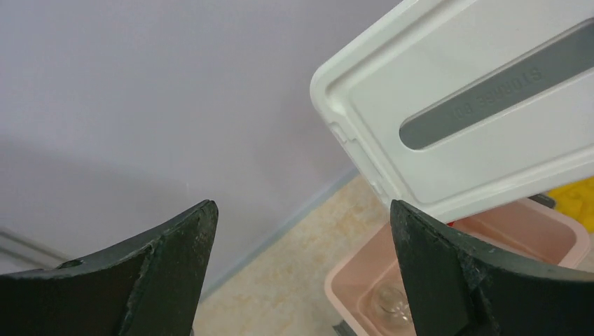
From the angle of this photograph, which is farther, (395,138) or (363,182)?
(363,182)

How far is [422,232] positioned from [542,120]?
0.226m

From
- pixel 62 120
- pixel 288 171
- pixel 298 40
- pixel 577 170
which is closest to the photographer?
pixel 577 170

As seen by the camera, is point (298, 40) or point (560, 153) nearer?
point (560, 153)

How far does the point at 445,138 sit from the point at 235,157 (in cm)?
43.5

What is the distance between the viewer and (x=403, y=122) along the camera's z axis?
29.9cm

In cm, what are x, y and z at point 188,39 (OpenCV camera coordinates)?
(-18.7, -21.1, 49.4)

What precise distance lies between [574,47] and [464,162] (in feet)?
0.391

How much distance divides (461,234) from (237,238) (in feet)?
2.213

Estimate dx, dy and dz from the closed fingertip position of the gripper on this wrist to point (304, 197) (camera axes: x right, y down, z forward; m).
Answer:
(0.006, 0.055, 0.612)

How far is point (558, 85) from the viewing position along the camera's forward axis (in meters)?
0.239

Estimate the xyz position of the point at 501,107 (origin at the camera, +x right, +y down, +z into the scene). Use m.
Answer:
(0.174, -0.053, 0.261)

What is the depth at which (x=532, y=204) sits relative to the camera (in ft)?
1.305

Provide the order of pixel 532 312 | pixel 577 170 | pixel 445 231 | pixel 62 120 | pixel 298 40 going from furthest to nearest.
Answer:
pixel 298 40, pixel 62 120, pixel 577 170, pixel 445 231, pixel 532 312

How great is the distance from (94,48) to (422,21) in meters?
0.457

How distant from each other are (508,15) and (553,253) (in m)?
0.345

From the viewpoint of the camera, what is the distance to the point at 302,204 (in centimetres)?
76.4

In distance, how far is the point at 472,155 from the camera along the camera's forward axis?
288 mm

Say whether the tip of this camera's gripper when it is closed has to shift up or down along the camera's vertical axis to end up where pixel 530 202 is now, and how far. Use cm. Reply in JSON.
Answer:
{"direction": "down", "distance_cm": 2.7}

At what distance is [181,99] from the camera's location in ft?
1.740

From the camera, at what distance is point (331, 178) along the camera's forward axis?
771 mm

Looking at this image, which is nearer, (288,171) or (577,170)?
(577,170)

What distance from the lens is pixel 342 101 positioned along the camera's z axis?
31.4 cm

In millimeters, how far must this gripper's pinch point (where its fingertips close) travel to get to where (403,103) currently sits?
190

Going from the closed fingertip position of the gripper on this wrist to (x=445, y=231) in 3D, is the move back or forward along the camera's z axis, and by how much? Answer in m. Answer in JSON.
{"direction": "back", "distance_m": 0.049}

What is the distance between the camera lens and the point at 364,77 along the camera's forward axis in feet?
0.961

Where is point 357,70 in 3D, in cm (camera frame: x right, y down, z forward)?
(5.4, -9.4, 29.2)
